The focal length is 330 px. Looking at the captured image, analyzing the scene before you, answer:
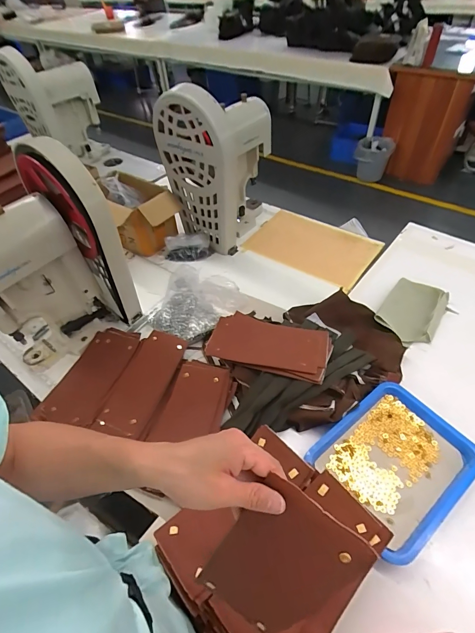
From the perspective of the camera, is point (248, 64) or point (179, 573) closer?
point (179, 573)

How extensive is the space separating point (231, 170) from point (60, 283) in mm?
549

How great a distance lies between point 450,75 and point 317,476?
239.2 cm

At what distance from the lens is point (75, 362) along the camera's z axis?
0.847 meters

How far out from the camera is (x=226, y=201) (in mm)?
978

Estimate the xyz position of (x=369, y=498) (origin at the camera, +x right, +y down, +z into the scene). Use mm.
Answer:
(238, 329, 604)

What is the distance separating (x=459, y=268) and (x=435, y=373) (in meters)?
0.382

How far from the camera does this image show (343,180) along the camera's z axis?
229.8cm

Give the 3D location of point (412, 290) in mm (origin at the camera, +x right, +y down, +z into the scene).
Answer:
(471, -70, 901)

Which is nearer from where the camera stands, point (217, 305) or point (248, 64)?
point (217, 305)

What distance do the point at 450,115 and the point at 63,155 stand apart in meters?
2.327

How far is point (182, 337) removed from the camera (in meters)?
0.829

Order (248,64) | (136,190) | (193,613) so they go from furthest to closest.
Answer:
(248,64)
(136,190)
(193,613)

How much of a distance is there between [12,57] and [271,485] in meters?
1.509

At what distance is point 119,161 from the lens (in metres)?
1.501

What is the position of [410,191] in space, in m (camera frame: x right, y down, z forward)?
(1.122, -0.809, 2.169)

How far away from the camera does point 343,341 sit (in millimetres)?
805

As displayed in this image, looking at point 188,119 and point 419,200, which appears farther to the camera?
point 419,200

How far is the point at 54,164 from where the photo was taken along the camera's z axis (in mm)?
610

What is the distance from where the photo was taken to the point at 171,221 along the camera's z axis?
104.6 centimetres

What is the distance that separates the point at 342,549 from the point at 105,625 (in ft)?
0.701

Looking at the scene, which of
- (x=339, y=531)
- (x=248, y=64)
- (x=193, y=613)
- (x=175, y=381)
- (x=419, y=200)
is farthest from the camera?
(x=248, y=64)

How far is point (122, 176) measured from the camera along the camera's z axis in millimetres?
1077
